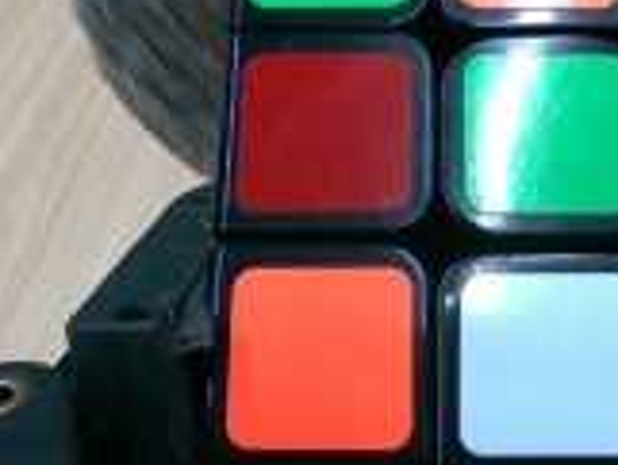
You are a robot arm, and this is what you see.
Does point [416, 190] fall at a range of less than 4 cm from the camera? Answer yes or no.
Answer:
no
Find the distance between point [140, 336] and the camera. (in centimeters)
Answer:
7.4 cm
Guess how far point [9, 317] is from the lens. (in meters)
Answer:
0.286 m
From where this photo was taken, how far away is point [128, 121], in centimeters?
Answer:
32.6 cm
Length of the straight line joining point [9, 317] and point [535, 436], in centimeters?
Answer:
24.3 cm
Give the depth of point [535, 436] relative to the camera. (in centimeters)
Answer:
7.1 cm
